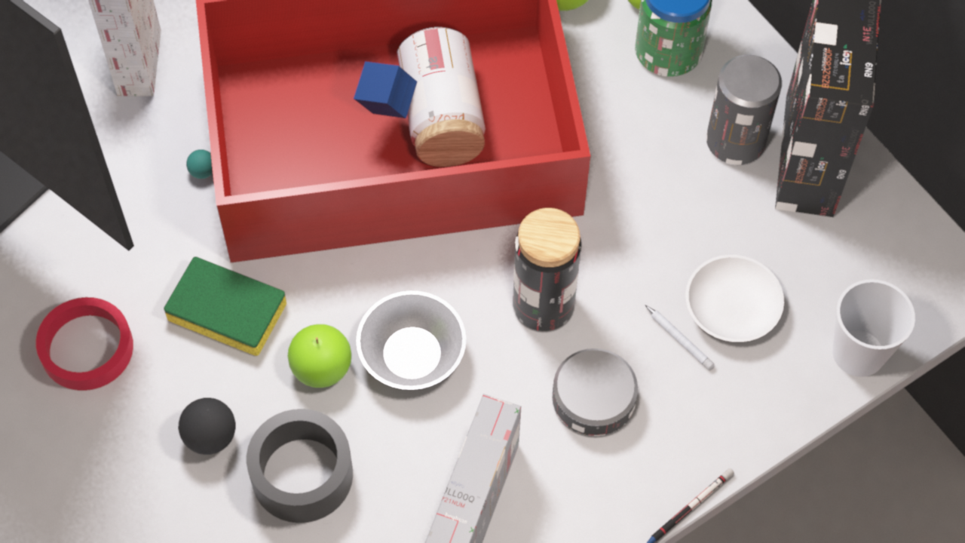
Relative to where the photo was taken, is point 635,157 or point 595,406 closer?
point 595,406

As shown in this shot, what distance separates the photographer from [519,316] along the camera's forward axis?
1842 millimetres

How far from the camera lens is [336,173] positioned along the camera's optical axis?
1.94 meters

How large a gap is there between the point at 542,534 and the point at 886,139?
77.7 centimetres

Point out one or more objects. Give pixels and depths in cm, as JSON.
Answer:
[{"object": "cube", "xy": [385, 90], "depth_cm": 187.0}, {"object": "cup", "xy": [871, 325], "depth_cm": 183.7}]

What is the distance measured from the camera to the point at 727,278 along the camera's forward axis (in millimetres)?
1876

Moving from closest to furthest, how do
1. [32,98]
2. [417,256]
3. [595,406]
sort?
[32,98] < [595,406] < [417,256]

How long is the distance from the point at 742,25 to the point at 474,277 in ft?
1.47

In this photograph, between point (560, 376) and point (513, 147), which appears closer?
point (560, 376)

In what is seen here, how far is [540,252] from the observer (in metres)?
1.72

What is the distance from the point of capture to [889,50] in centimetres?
211.4

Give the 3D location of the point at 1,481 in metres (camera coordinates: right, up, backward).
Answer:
(-0.477, -0.208, -1.768)

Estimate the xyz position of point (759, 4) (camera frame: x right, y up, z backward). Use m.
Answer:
(0.360, 0.348, -2.323)

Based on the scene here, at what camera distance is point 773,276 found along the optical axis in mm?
1858

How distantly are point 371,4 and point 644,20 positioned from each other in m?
0.30

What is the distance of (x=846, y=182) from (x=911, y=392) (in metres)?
0.68

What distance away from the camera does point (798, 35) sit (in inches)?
89.70

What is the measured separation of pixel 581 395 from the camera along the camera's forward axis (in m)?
1.78
